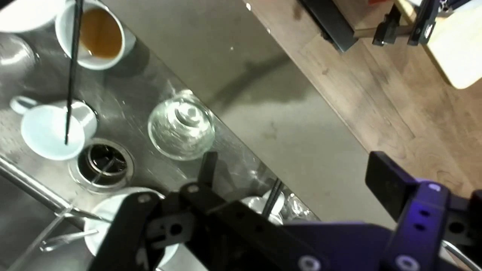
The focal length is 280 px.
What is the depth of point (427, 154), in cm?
145.0
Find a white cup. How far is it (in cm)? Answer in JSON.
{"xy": [42, 125], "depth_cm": 41.7}
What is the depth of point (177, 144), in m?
0.404
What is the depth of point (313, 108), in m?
0.287
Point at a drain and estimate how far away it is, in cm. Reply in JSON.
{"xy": [102, 151], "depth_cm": 51.8}
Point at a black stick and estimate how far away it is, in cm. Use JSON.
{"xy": [72, 83], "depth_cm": 38.3}
